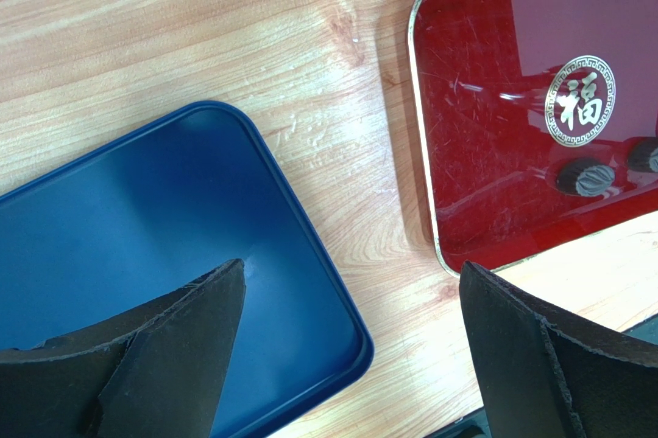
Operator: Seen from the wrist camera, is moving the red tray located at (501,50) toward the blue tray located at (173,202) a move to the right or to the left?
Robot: left
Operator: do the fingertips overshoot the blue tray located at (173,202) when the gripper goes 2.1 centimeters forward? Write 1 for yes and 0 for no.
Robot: 0
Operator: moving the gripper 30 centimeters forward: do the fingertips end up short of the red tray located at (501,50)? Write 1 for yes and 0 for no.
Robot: 0
